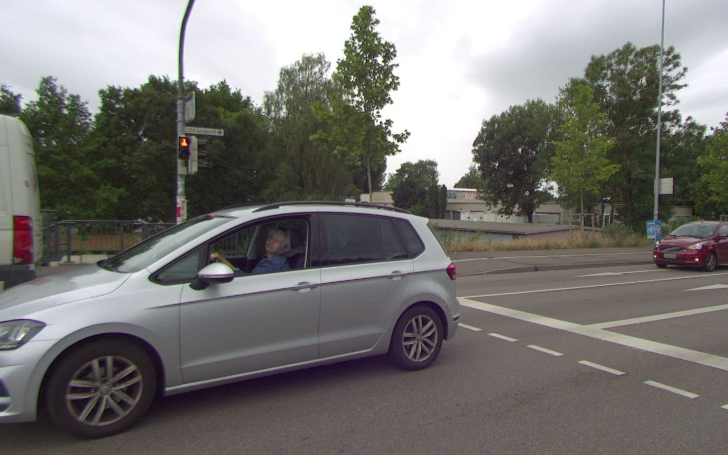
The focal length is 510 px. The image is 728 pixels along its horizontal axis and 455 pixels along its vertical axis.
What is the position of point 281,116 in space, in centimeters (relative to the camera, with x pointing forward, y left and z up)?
(4318, 674, 887)

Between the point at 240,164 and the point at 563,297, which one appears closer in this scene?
the point at 563,297

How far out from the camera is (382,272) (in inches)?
185

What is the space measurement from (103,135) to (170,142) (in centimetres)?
449

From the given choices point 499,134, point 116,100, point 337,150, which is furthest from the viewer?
point 499,134

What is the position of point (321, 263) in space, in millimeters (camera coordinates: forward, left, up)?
(4765, 383, -320)

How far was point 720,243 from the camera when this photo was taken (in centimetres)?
1502

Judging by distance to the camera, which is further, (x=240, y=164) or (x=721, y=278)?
(x=240, y=164)

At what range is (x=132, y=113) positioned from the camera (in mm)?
38525

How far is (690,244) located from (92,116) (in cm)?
3561

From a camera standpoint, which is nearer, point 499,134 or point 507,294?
point 507,294

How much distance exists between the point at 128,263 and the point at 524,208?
50.6 metres

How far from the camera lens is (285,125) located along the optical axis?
4448 cm

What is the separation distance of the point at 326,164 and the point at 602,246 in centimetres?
2400

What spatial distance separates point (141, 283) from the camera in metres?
3.78

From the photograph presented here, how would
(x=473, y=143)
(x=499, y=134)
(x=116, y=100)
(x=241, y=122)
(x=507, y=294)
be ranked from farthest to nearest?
(x=473, y=143) > (x=499, y=134) > (x=241, y=122) > (x=116, y=100) > (x=507, y=294)

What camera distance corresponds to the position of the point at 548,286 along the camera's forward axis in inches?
444

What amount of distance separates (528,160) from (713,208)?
4298cm

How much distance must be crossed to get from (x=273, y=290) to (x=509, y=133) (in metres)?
49.5

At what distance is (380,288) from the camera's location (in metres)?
4.65

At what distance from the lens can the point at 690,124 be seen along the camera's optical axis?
45.5 meters

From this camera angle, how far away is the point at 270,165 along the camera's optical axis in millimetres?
46956

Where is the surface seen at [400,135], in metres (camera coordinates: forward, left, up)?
(18.71, -1.34, 3.22)
